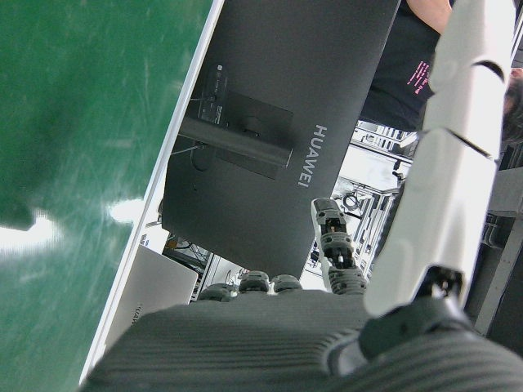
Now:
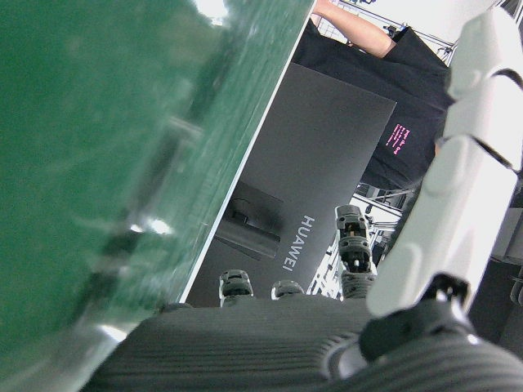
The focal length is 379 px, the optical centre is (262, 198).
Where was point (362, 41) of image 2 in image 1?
out of view
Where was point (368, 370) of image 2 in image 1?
on the gripper
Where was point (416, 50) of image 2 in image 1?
out of view
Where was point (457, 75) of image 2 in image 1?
moved
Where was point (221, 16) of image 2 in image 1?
out of view
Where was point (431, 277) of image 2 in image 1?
moved
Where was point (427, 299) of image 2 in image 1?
on the gripper
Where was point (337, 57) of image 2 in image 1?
out of view
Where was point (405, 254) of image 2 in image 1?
on the gripper
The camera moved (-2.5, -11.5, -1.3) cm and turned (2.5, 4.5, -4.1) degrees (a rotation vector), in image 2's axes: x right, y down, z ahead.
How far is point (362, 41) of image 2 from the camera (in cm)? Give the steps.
Match in image 1: out of view, so can't triangulate
Estimated depth ≈ 124.4 cm
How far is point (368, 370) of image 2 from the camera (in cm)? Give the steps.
Match in image 1: it moves with the camera, so can't triangulate
Estimated depth ≈ 6.2 cm
